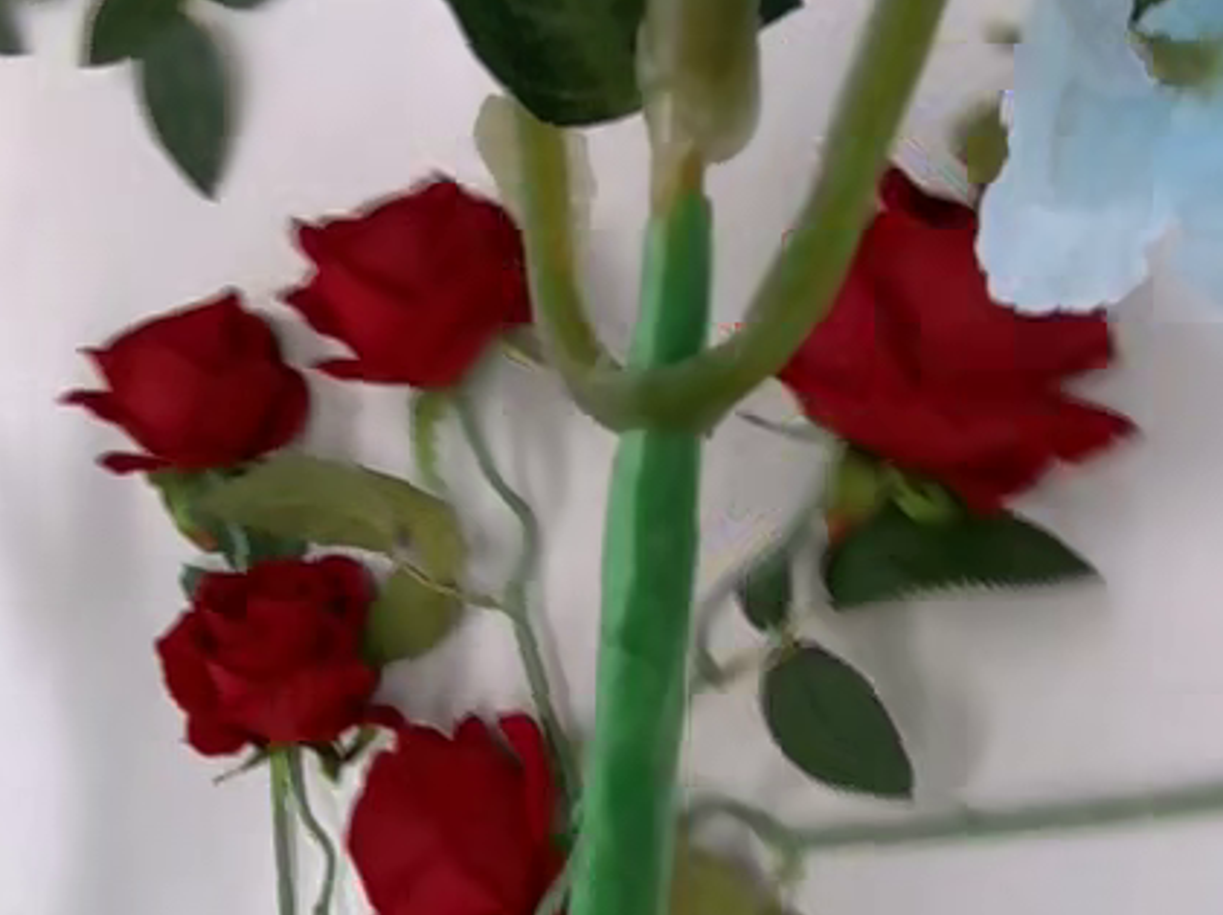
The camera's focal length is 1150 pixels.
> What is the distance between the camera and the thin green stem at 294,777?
49.4 centimeters
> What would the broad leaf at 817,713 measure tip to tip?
5.3 centimeters
